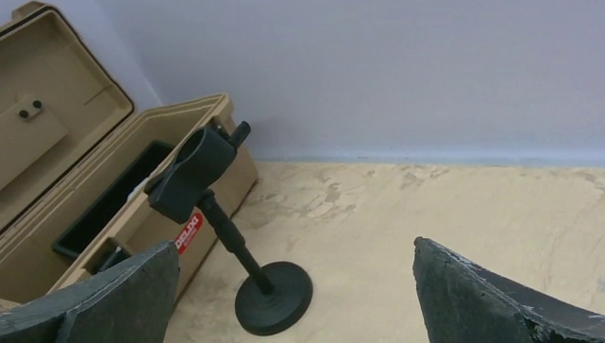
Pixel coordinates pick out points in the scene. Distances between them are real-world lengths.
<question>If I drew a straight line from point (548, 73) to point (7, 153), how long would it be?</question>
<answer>I get 778 mm.</answer>
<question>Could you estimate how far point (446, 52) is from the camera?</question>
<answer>Depth: 543 mm.</answer>
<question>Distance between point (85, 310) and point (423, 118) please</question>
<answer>I'd say 600 mm.</answer>
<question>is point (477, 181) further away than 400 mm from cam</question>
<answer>yes</answer>
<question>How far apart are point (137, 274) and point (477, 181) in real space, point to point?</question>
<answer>approx 542 mm</answer>
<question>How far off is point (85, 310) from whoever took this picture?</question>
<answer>It's 83 mm away.</answer>
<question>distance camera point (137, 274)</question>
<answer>Somewhere near 109 mm.</answer>
